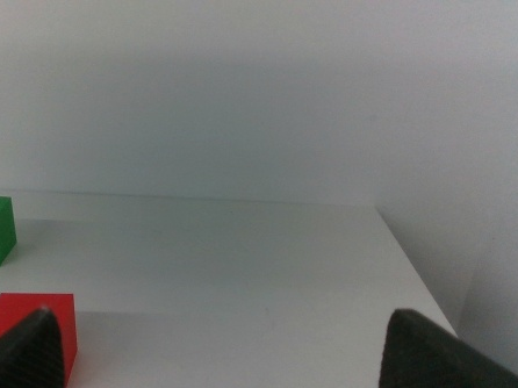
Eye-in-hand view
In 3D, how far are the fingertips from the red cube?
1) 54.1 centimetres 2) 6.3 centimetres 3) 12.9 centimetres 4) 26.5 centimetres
4)
